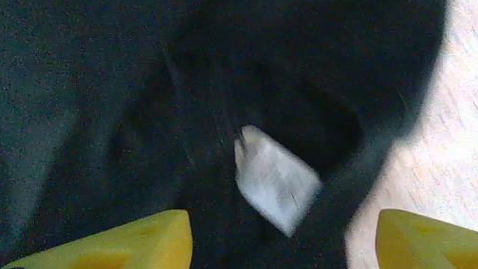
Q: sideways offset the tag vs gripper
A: left: 0.3 cm
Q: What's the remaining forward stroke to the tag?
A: approx. 8.6 cm
